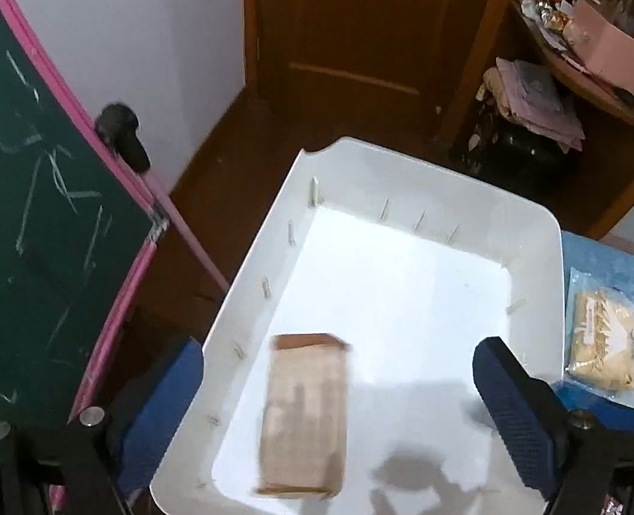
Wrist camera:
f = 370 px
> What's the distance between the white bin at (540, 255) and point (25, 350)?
550 millimetres
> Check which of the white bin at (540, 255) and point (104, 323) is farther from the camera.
point (104, 323)
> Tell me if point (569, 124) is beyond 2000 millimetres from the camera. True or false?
false
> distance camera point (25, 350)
310 millimetres
